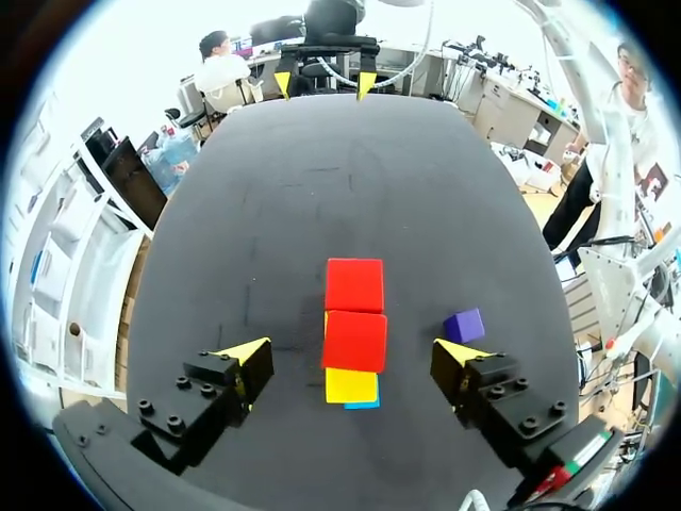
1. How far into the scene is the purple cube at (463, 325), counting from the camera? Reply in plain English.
Close to 19.6 cm.
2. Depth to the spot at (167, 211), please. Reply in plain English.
Somewhere near 30.4 cm.
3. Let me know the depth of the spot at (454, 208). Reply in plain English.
Its depth is about 30.7 cm.
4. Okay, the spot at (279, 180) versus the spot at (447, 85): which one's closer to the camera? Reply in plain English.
I'd say the spot at (279, 180).
